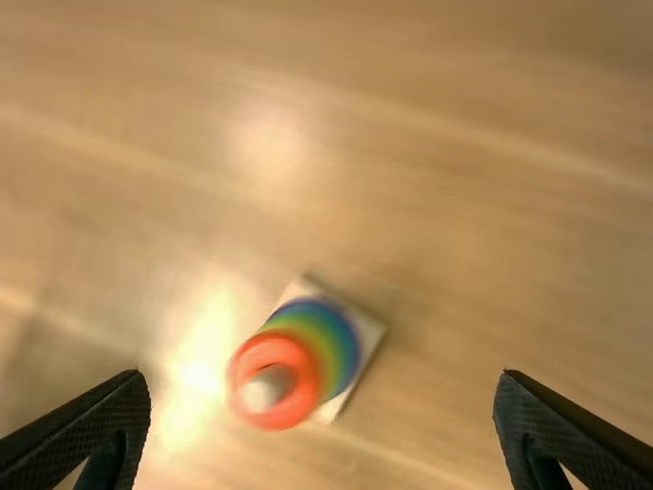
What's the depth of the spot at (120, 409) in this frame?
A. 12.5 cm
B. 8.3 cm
B
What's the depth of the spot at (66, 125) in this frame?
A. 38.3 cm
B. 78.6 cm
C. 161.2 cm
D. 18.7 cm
A
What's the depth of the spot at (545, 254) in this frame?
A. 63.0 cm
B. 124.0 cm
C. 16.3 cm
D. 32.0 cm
D
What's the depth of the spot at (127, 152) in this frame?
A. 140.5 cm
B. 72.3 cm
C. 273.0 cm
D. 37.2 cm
D
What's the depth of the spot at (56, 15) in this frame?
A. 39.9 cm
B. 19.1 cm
A
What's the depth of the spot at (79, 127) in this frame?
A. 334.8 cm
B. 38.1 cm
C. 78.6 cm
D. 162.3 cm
B
